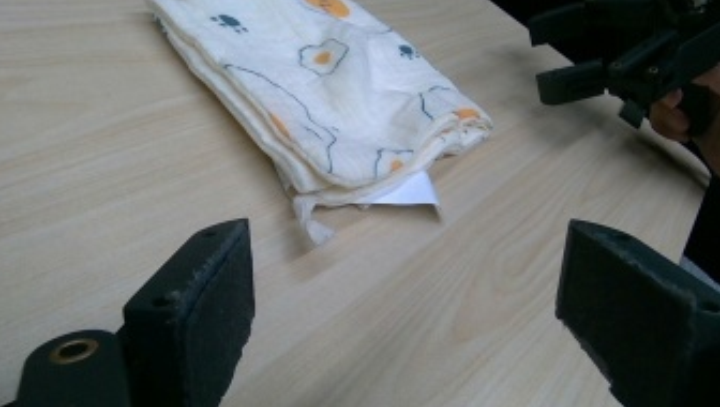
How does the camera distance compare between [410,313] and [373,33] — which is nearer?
[410,313]

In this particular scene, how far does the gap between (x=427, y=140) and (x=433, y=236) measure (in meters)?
0.048

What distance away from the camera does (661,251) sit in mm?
283

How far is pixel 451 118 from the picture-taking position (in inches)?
9.78

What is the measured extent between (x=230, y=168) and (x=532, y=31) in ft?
0.934

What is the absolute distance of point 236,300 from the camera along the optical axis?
89 millimetres

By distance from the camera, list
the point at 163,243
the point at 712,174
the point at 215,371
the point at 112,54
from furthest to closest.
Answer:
the point at 712,174 → the point at 112,54 → the point at 163,243 → the point at 215,371

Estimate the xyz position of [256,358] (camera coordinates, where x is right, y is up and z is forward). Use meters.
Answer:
(-0.033, -0.050, 0.148)

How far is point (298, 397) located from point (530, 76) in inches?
13.21

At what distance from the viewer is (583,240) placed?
0.091 metres

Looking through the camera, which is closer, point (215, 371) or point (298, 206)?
point (215, 371)

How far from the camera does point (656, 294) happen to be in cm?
7.1

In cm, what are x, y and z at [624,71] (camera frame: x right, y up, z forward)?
(16.0, 8.0, 28.1)

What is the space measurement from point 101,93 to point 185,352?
0.563 feet

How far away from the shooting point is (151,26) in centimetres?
24.2

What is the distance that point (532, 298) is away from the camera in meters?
0.213

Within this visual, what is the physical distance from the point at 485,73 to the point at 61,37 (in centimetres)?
27.3

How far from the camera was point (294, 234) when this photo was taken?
18.6 centimetres

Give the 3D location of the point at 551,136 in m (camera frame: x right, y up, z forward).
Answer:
(0.137, 0.048, 0.330)

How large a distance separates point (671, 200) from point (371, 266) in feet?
0.874

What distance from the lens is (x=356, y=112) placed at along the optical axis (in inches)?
8.95

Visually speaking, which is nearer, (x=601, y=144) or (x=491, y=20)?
(x=601, y=144)

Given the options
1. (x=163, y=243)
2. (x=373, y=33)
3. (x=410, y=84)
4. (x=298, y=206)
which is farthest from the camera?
(x=373, y=33)
